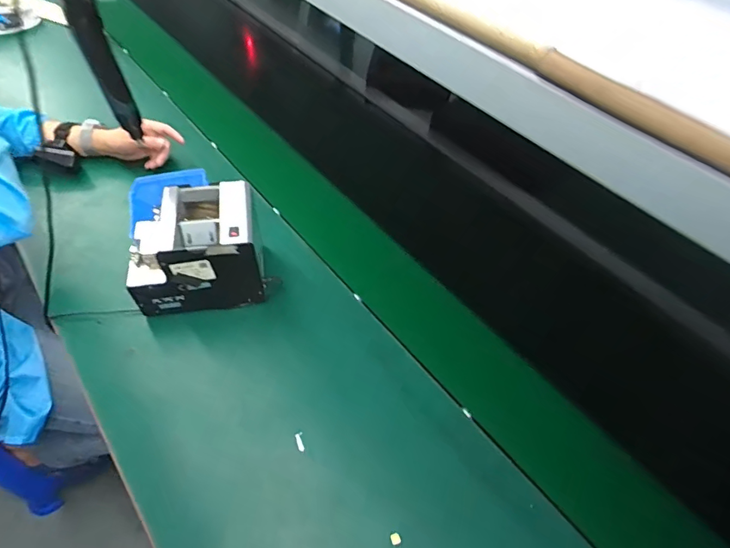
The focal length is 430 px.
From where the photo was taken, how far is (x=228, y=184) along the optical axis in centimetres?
64.5

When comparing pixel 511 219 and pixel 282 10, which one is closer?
pixel 511 219

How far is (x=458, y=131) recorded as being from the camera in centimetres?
106.9

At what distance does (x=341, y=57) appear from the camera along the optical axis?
205.8cm

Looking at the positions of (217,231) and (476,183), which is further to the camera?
(476,183)

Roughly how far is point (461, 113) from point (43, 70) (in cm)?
116.2

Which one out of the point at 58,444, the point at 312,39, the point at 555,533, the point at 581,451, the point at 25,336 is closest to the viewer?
the point at 555,533

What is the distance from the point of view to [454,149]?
108.1cm

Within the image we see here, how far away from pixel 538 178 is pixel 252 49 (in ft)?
7.355

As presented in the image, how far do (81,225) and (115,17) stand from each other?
119.0 centimetres

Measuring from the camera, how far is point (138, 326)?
673mm

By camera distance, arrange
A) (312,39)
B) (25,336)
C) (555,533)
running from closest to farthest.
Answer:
(555,533), (25,336), (312,39)

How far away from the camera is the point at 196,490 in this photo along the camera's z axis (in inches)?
21.59

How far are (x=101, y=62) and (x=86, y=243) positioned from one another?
0.374 metres

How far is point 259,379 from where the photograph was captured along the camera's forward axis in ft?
2.125

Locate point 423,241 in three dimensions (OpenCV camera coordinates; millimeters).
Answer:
(168, -93, 1231)

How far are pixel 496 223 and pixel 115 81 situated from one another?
31.33 inches

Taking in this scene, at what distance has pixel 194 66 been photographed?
1608mm

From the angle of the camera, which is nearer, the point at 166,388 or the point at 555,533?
the point at 555,533

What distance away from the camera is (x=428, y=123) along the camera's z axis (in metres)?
1.137

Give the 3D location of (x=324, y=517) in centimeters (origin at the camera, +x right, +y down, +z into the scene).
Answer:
(-5.1, 30.3, 53.8)

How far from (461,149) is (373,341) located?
0.584m

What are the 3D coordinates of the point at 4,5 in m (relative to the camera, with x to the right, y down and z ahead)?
(-1.090, -0.812, 1.303)
